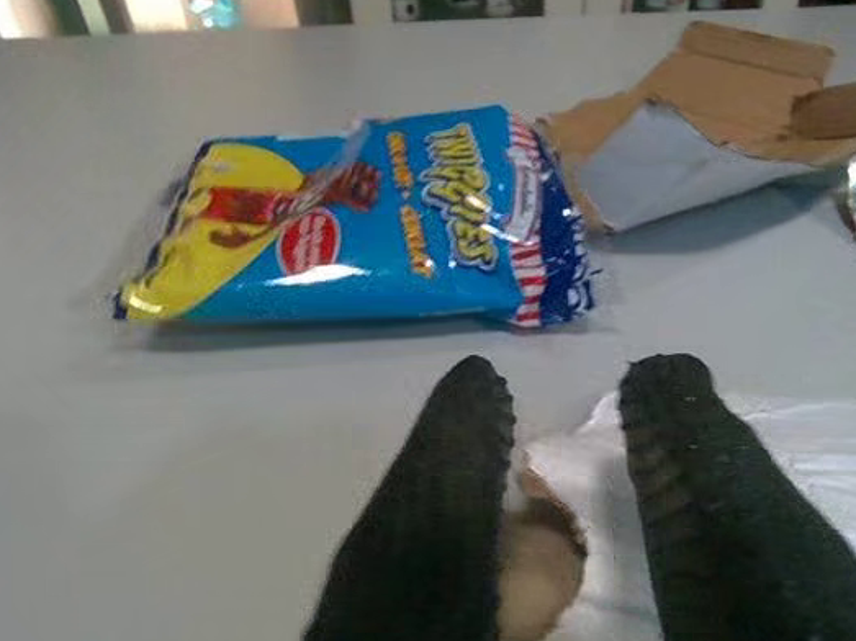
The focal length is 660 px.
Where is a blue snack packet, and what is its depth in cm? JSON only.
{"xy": [360, 215], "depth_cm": 20.8}
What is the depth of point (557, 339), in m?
0.21
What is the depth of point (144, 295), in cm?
19.1
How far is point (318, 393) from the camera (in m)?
0.19
